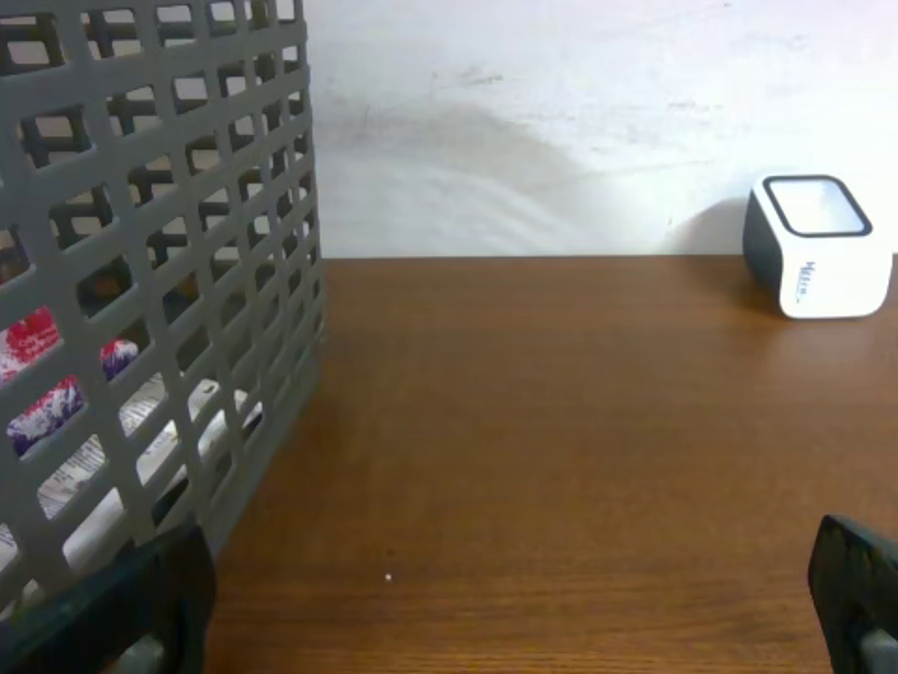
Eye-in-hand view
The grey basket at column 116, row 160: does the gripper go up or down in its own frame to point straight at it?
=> Move up.
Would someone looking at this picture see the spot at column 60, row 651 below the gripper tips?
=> Yes.
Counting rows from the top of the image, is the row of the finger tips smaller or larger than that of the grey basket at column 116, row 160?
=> The row number is larger for the finger tips.
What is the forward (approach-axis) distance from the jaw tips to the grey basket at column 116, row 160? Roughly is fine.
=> Around 12 centimeters to go.
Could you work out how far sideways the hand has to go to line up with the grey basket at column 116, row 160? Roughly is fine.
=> My estimate is 13 centimeters to the left.
